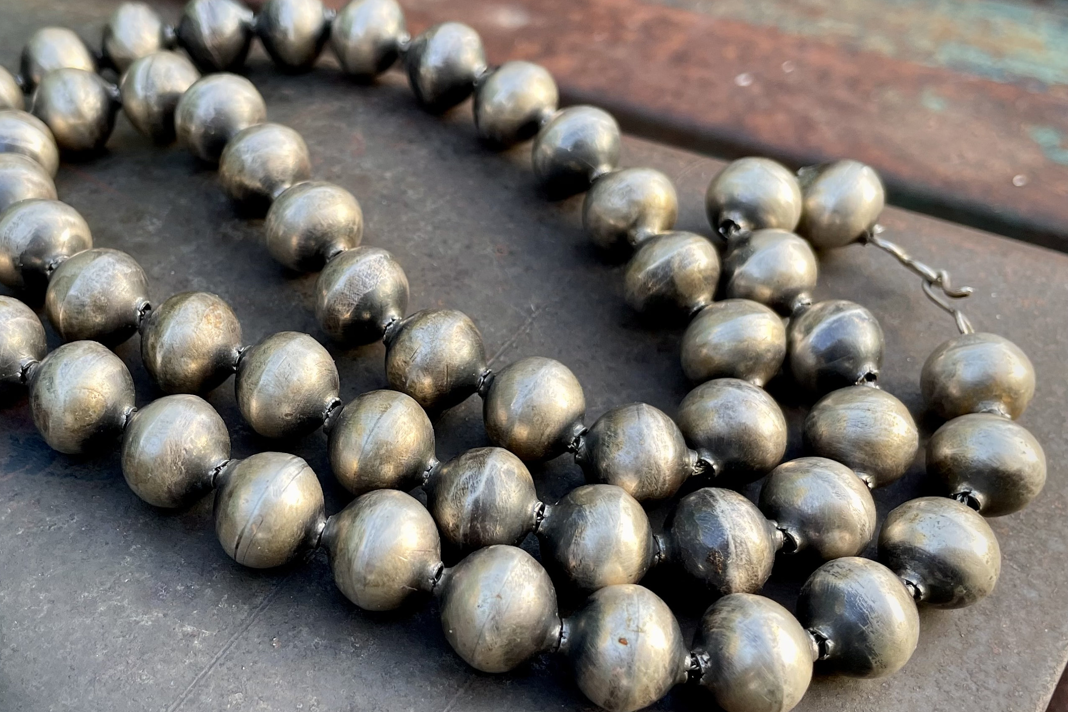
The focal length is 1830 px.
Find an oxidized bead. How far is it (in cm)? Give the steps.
Position in the image: (382, 550)
Edge pixels: (382, 491), (384, 609)
Size in pixels = √((384 − 382)² + (609 − 491)²) = 118 px
True size ≈ 1.0 cm
Distance from the camera = focal length × true size / size in pixels = 1830 × 1.0 / 118 = 15.5 cm
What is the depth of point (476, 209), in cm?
19.6
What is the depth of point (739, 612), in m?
0.151
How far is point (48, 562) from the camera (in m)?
0.161
